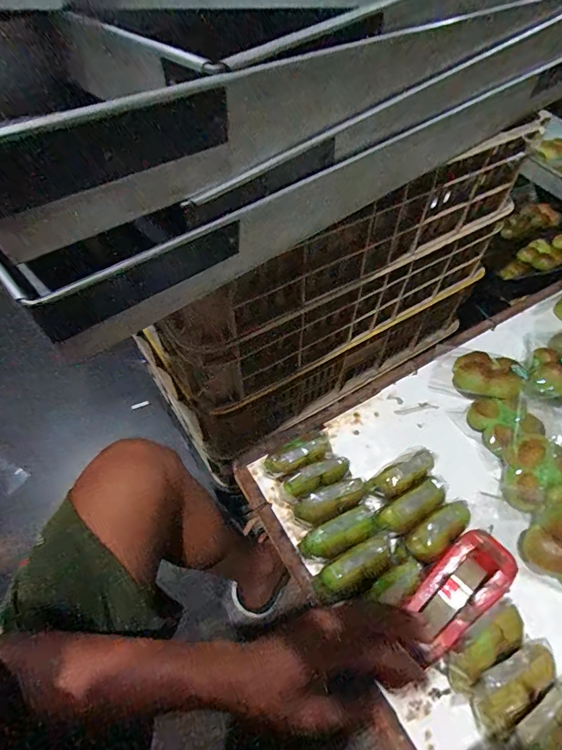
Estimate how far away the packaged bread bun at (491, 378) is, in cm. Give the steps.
Edge pixels: (452, 374), (522, 379)
True size ≈ 12.6 cm
Apparent size = √((522 - 452)² + (379 - 374)²) = 70 px
Focal length ≈ 420 px
Distance from the camera = focal length · true size / apparent size = 420 · 12.6 / 70 = 75.6 cm
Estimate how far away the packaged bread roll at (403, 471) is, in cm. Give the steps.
Edge pixels: (372, 493), (431, 453)
True size ≈ 10.0 cm
Apparent size = √((431 - 372)² + (493 - 453)²) = 71 px
Distance from the camera = focal length · true size / apparent size = 420 · 10.0 / 71 = 59.2 cm
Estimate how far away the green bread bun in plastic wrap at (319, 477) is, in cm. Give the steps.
Edge pixels: (281, 492), (348, 462)
True size ≈ 10.4 cm
Apparent size = √((348 - 281)² + (492 - 462)²) = 73 px
Distance from the camera = focal length · true size / apparent size = 420 · 10.4 / 73 = 59.8 cm
